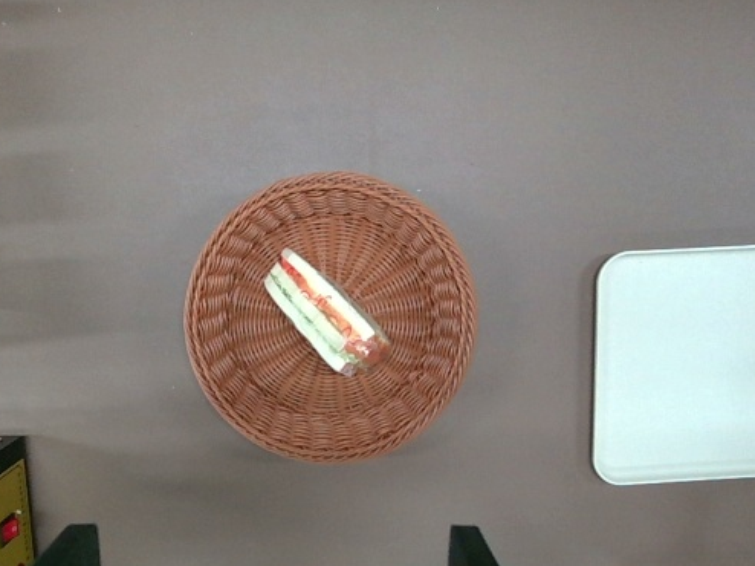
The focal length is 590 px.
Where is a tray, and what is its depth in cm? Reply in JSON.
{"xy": [702, 348], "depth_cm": 63.5}
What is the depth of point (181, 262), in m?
0.61
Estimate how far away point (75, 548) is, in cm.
13.0
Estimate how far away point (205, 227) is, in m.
0.61
